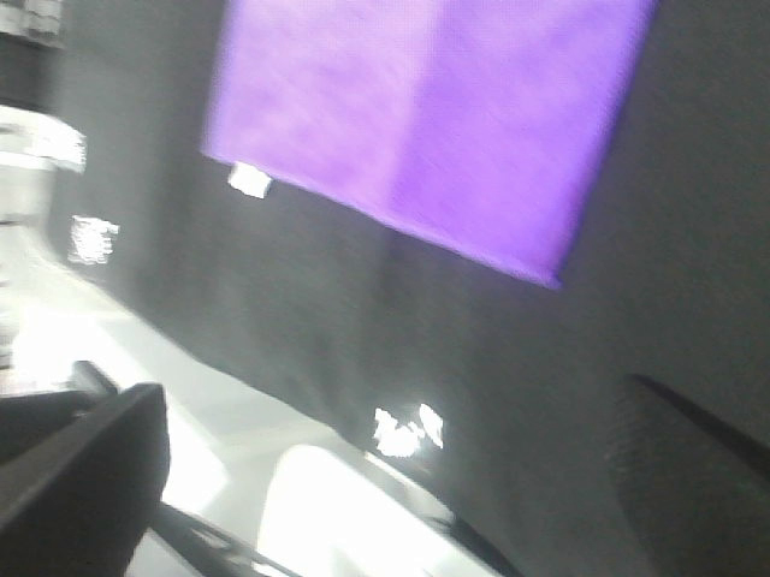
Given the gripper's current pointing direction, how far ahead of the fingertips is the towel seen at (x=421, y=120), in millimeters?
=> 248 millimeters.
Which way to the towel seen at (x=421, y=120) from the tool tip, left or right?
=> Right.
